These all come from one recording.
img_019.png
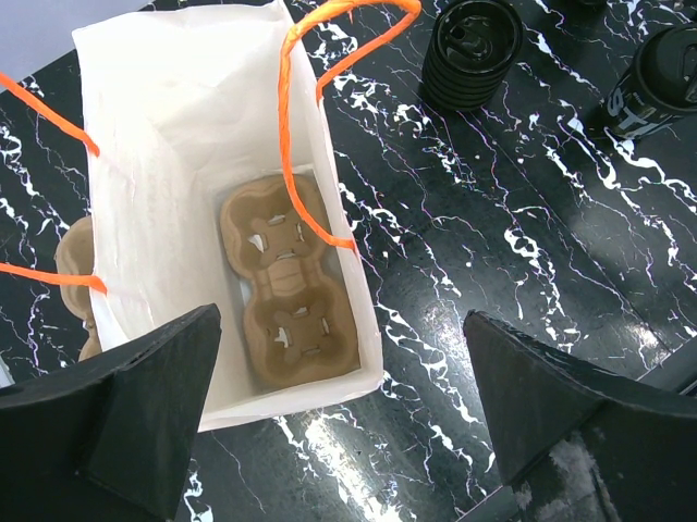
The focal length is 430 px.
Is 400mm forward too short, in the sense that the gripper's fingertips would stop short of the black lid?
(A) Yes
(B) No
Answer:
(B)
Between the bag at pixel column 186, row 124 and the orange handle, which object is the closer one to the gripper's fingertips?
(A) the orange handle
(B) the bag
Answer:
(A)
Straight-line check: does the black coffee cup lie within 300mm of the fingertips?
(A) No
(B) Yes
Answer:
(A)
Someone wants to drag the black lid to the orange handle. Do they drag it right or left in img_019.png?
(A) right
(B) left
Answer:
(B)
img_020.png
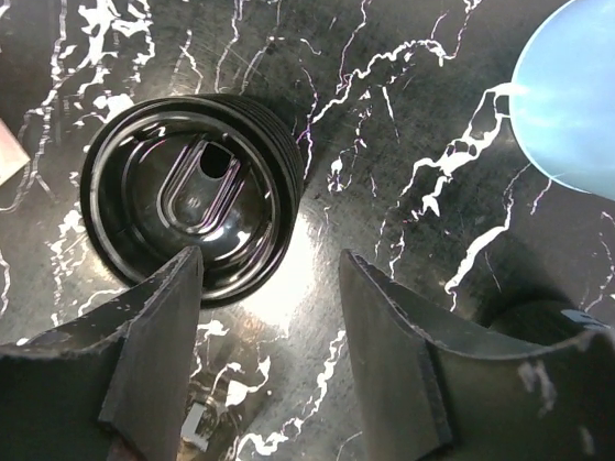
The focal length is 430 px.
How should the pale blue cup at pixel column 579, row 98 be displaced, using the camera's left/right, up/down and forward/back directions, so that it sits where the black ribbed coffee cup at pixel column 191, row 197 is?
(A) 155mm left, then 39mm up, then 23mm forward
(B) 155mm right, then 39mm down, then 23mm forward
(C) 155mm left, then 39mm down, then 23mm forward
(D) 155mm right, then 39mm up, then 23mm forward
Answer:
(C)
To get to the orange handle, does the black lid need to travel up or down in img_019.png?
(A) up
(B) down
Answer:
(B)
